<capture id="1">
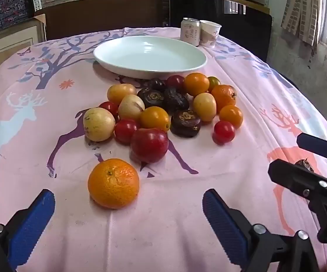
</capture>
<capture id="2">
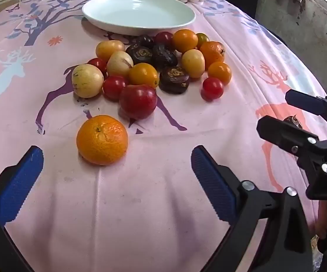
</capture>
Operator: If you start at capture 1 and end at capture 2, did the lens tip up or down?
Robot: down
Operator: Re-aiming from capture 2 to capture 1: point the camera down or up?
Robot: up
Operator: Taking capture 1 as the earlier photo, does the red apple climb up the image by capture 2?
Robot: yes
